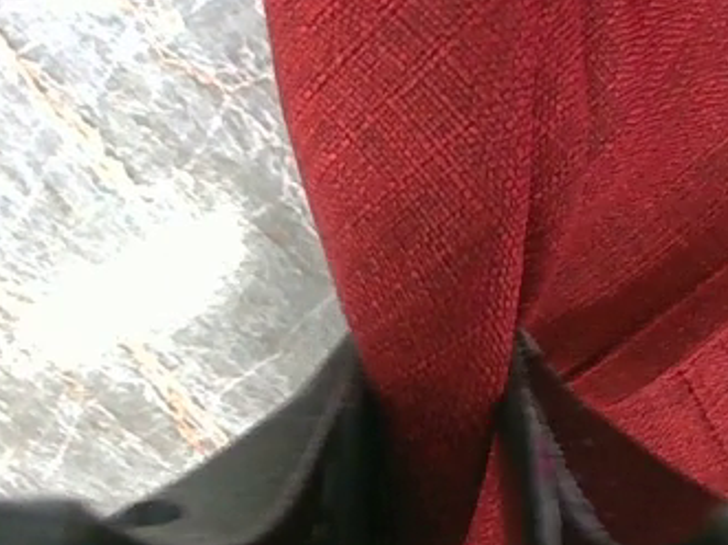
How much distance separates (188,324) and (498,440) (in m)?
0.058

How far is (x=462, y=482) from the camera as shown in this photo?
129mm

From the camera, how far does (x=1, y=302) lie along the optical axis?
0.150 metres

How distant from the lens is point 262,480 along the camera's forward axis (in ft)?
0.285

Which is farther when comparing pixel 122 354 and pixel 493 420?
pixel 122 354

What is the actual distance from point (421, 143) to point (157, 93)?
2.00 inches

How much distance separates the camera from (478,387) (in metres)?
0.121

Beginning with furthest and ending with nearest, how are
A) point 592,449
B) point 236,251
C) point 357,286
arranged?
point 236,251, point 357,286, point 592,449

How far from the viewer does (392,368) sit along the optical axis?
0.121m

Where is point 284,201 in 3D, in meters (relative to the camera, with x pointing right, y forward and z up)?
(-0.013, 0.145, 0.012)

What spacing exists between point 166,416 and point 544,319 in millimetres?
70

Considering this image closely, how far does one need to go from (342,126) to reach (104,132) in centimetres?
4.9

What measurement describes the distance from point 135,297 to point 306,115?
0.056 meters

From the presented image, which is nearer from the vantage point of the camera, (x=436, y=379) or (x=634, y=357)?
(x=436, y=379)

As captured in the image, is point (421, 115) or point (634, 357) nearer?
point (421, 115)

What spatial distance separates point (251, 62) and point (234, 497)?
76mm

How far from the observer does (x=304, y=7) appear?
10.4cm

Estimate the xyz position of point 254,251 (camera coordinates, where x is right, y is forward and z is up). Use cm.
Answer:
(-1.8, 14.8, 0.4)

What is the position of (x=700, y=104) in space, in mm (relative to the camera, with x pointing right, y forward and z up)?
(55, 134, 27)

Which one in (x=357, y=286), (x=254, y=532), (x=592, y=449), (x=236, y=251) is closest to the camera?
(x=254, y=532)

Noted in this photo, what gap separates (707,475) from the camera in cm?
16.0

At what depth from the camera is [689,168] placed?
0.138 meters

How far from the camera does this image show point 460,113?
10.7 centimetres
